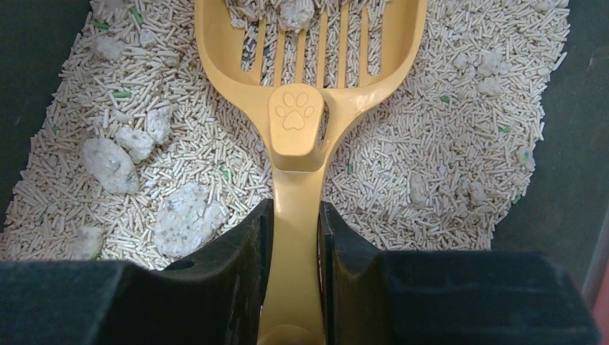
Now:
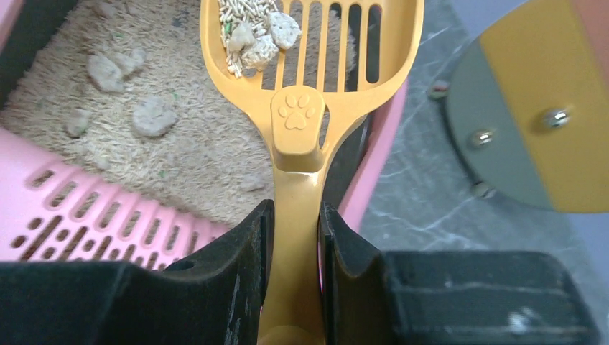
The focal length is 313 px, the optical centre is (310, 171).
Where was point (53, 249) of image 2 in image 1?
out of view
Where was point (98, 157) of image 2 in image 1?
hidden
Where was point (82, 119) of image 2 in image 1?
[90, 242]
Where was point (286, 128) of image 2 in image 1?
moved
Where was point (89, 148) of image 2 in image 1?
hidden
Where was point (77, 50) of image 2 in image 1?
[78, 127]
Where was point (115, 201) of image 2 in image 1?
out of view
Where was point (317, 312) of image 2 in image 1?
moved
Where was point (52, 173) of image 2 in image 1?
out of view
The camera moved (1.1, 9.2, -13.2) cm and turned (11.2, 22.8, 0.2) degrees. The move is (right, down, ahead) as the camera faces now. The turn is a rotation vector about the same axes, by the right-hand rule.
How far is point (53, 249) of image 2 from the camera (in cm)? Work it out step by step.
In image 1: out of view, so can't triangulate
Depth ≈ 15.4 cm
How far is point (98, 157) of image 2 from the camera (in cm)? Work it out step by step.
In image 1: hidden, so can't triangulate
Depth ≈ 21.9 cm
